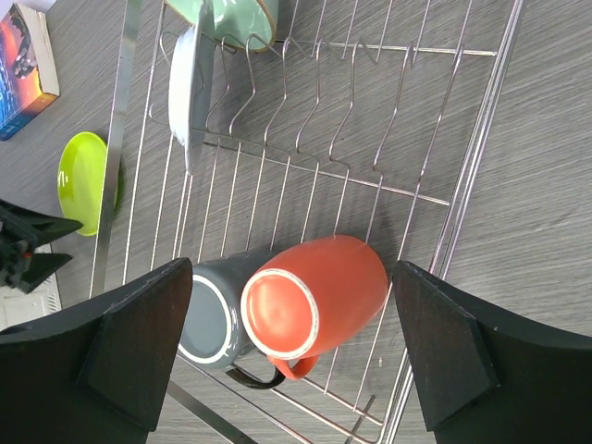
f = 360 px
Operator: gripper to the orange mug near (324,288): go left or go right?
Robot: Right.
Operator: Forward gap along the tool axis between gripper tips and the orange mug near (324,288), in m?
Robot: Around 0.029 meters forward.
